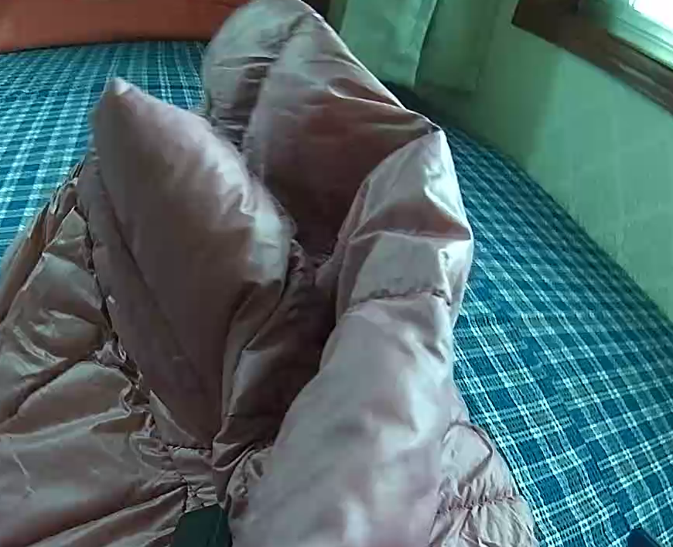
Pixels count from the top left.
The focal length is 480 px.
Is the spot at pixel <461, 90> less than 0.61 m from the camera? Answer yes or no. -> No.
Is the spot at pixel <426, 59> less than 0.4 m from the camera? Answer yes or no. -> No.
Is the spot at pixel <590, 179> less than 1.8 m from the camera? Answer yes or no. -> Yes.
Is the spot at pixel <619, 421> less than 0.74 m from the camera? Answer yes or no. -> Yes.
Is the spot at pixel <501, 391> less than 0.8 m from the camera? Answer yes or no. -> Yes.
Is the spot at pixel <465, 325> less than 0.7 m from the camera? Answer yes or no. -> Yes.
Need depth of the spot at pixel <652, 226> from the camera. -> It's roughly 0.651 m from the lens.
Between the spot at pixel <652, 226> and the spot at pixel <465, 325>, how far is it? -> Around 0.463 m.
